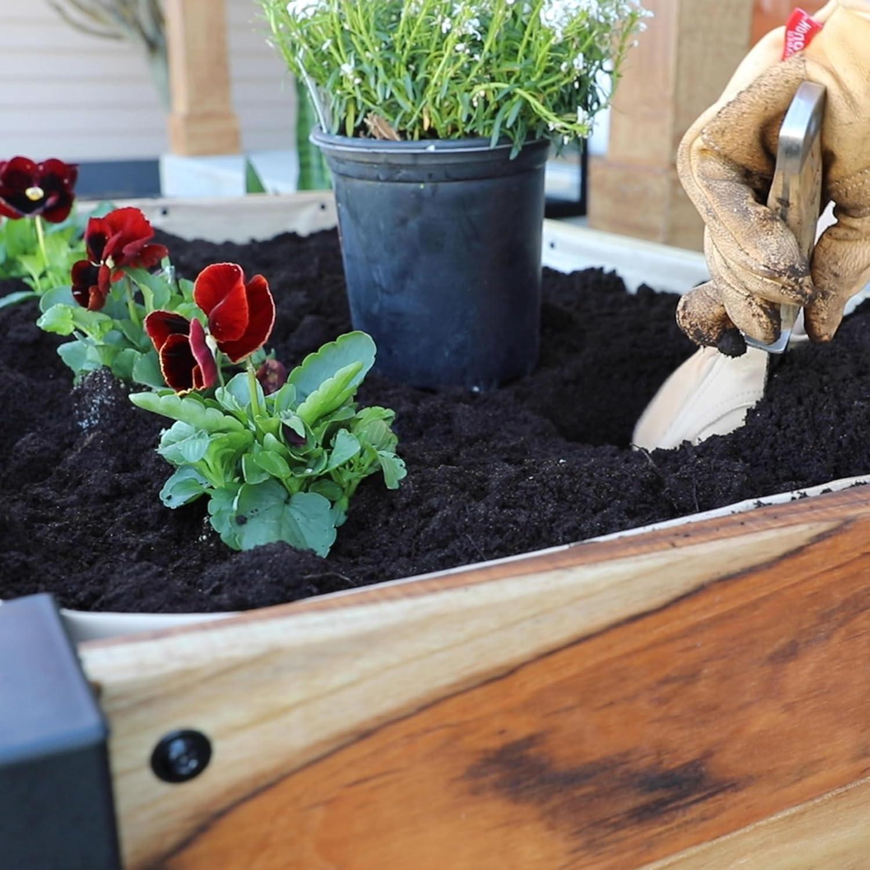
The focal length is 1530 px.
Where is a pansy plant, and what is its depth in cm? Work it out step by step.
Position in the image: (271, 432)
Edge pixels: (151, 330), (396, 487)
Span in the image = sqrt((396 - 151)**2 + (487 - 330)**2) = 291 px
True span ~ 14.9 cm
Depth = focal length * true span / span in the image = 1530 * 14.9 / 291 = 78.3 cm
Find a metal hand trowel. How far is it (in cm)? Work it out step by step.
Position in the image: (798, 186)
Edge pixels: (780, 351), (809, 82)
Span in the image = sqrt((809 - 780)**2 + (351 - 82)**2) = 271 px
True span ~ 13.7 cm
Depth = focal length * true span / span in the image = 1530 * 13.7 / 271 = 77.3 cm
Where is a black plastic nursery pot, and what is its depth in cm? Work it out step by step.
Position in the image: (442, 254)
Edge pixels: (405, 142), (485, 388)
Span in the image = sqrt((485 - 405)**2 + (388 - 142)**2) = 259 px
True span ~ 17.8 cm
Depth = focal length * true span / span in the image = 1530 * 17.8 / 259 = 105.2 cm
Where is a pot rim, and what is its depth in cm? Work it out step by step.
Position in the image: (416, 145)
Edge pixels: (310, 140), (548, 145)
Span in the image = sqrt((548 - 310)**2 + (145 - 140)**2) = 238 px
True span ~ 15.7 cm
Depth = focal length * true span / span in the image = 1530 * 15.7 / 238 = 100.9 cm
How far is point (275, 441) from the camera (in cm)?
76.9
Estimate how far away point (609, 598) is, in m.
0.66
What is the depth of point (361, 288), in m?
1.08
